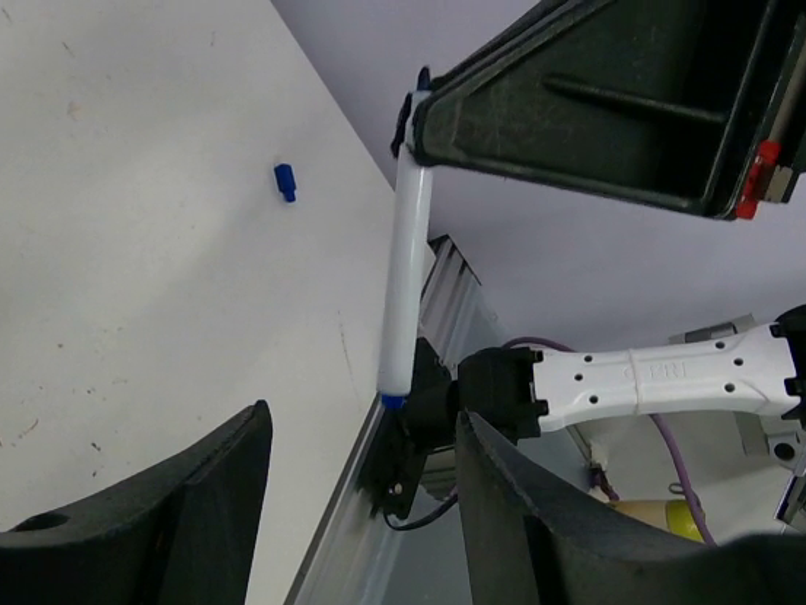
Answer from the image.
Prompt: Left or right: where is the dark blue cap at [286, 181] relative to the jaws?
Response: left

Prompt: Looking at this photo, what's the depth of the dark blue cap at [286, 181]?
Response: about 0.520m

